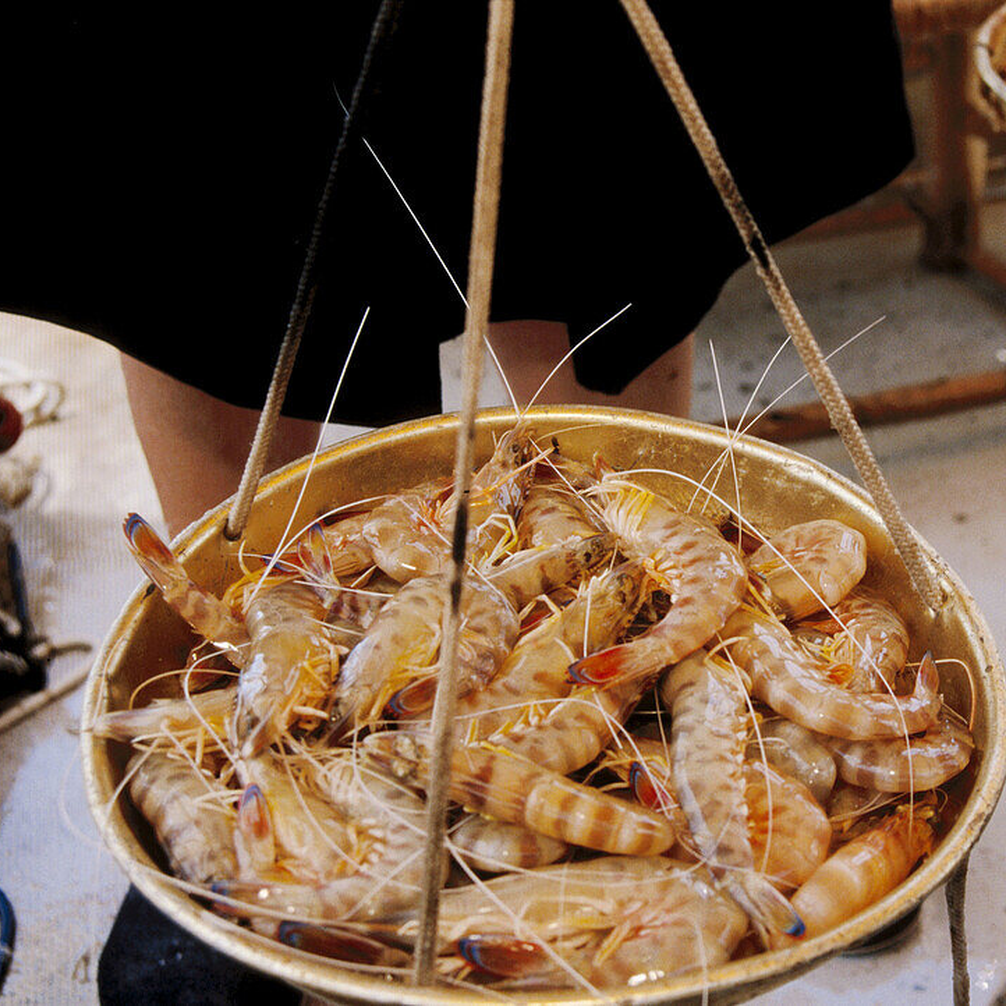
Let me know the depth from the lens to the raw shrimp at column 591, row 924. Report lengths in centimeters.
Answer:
around 64.5 cm
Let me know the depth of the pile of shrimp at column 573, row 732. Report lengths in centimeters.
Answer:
around 69.5 cm
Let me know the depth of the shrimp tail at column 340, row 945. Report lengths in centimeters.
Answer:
around 62.5 cm
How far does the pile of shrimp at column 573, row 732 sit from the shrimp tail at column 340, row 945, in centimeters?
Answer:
around 12.3 cm
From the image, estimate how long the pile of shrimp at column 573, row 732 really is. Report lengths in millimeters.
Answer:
around 352 mm
